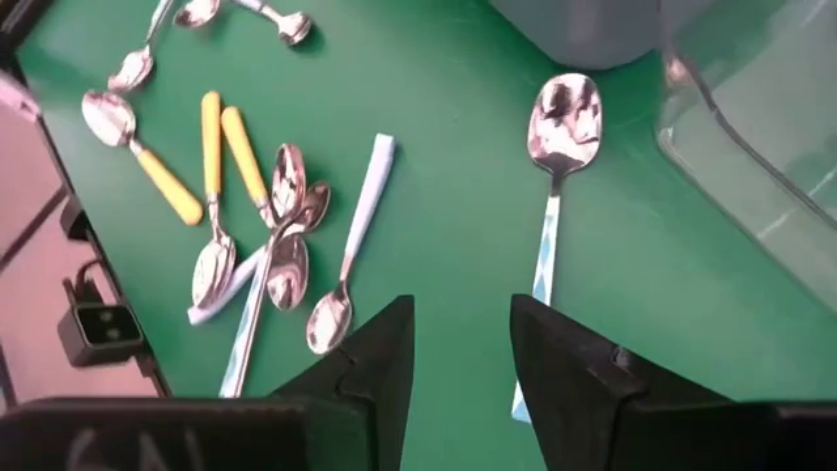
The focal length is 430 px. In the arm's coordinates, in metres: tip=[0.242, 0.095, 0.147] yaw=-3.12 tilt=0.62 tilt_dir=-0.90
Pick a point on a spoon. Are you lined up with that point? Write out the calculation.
Spoon: pixel (330, 319)
Where the gripper would land if it went straight down: (542, 300)
Error right in the picture: about -0.138 m
Error up in the picture: about -0.015 m
Picture right, in the arm's axes = (cos(yaw), sin(yaw)) = (cos(-3.12), sin(-3.12)) = (-1.000, -0.022)
Picture up, in the arm's axes = (-sin(yaw), cos(yaw)) = (0.022, -1.000)
Move = error right * picture right + error up * picture up = -0.138 * (-1.000, -0.022) + (-0.015) * (0.022, -1.000) = (0.138, 0.018) m
Goal = tip + move = (0.242, 0.095) + (0.138, 0.018) = (0.380, 0.113) m
Distance to move = sqrt(0.138^2 + 0.018^2) = 0.139 m
Lined up (within 0.02 m)? 0.139 >= 0.02, so no
